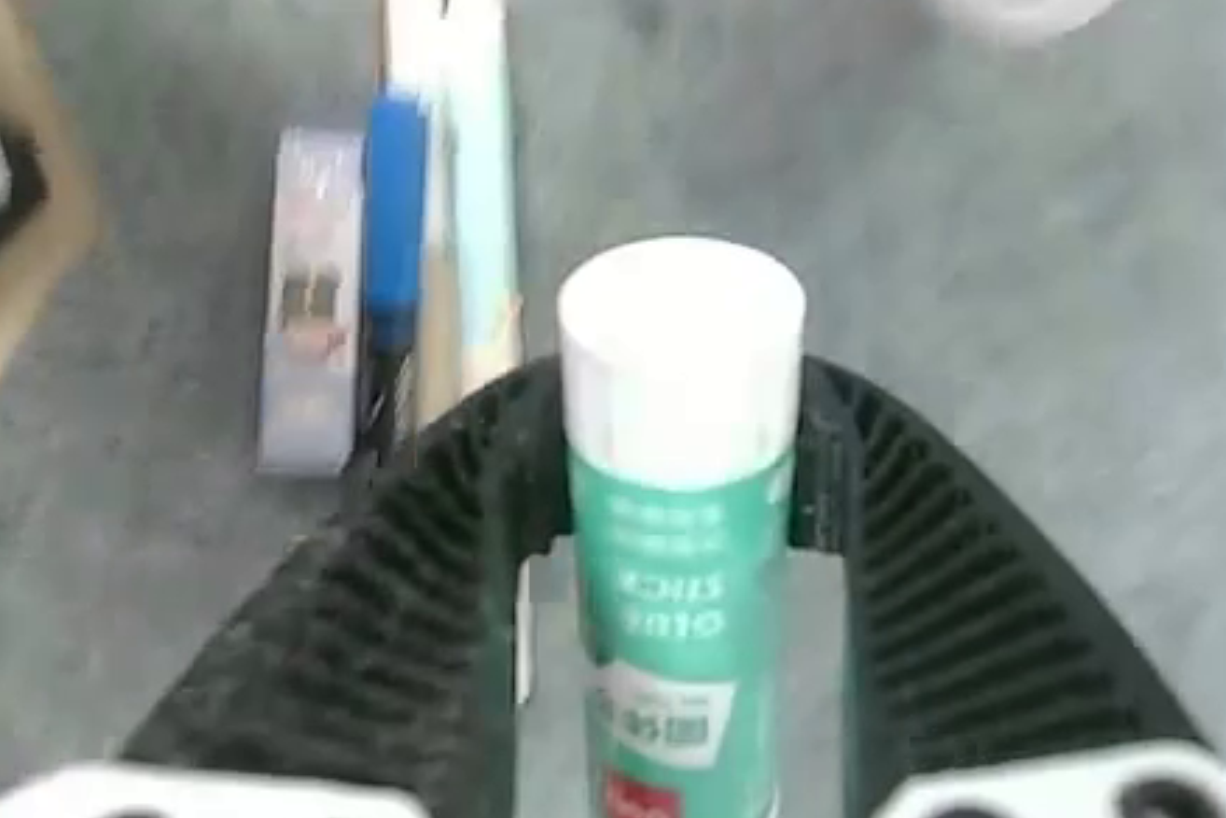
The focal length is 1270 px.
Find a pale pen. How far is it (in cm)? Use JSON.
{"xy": [474, 172], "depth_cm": 26.0}
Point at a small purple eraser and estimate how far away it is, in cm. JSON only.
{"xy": [314, 301], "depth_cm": 24.6}
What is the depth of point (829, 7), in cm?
28.7
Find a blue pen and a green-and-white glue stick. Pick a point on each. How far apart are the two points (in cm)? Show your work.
Blue pen: pixel (398, 231), depth ~ 24.8 cm
Green-and-white glue stick: pixel (678, 553), depth ~ 11.6 cm
Gap in the image plane ~ 7.0 cm
Depth gap = 24.8 - 11.6 = 13.2 cm
Distance = sqrt(gap in the image plane**2 + depth gap**2) = sqrt(7.0**2 + 13.2**2) = 14.9 cm
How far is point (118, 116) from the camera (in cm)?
24.7
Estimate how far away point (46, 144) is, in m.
0.243
